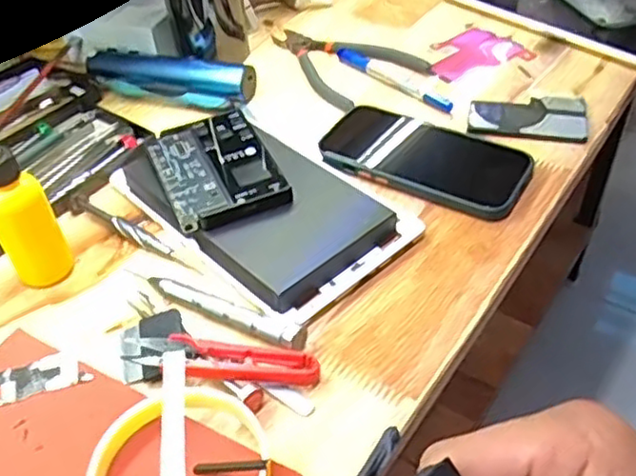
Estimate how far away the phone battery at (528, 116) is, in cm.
53.4
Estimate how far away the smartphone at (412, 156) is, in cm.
49.9
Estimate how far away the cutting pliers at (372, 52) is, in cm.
60.5
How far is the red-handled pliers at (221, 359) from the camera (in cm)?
36.1
